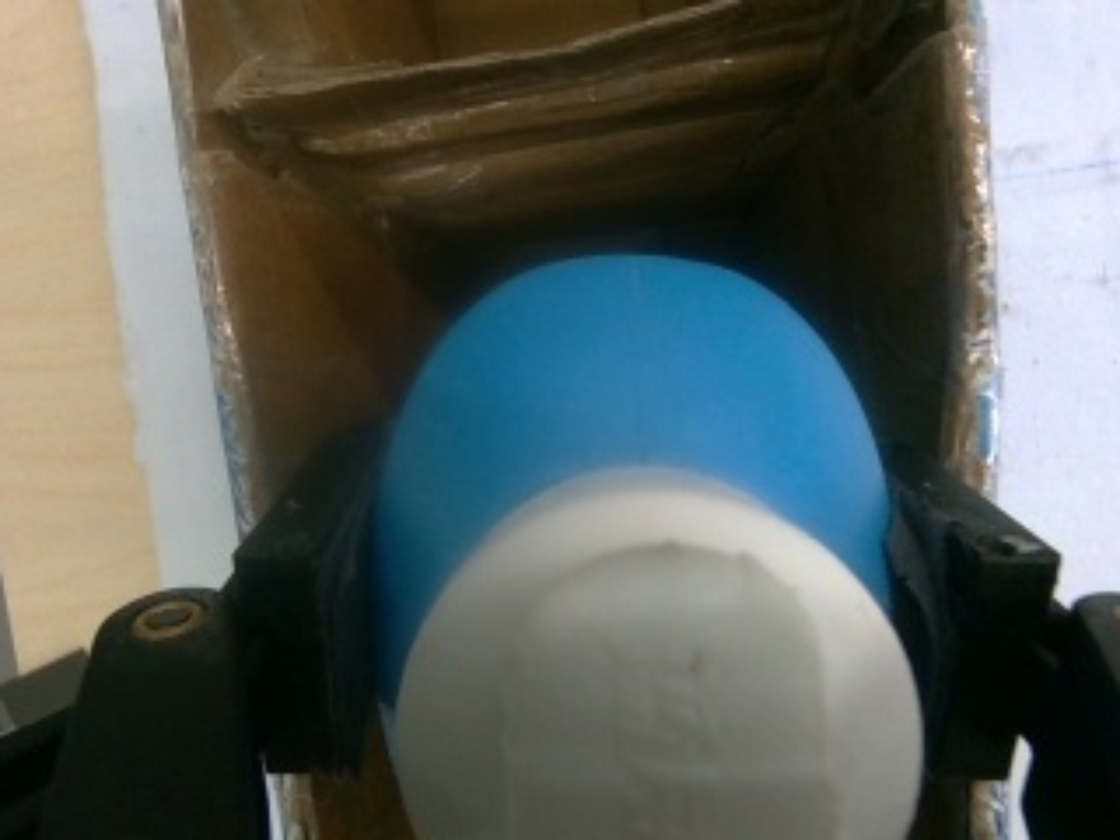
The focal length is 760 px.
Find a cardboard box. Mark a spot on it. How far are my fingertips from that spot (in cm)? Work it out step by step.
Where the fingertips would meet: at (597, 471), depth ≈ 11.4 cm
Cardboard box: at (435, 141), depth ≈ 14.3 cm
Forward = object depth - fingertip depth = 14.3 - 11.4 = 2.9 cm
Right of the fingertips ≈ -2.8 cm
Down from the fingertips ≈ -6.0 cm
Total distance = sqrt(forward^2 + right^2 + down^2) = sqrt(2.9^2 + (-2.8)^2 + (-6.0)^2) = 7.2 cm
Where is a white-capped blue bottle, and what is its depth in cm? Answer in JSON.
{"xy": [649, 684], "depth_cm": 5.4}
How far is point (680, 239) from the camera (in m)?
0.229
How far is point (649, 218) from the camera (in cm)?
21.6
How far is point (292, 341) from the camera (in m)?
0.125
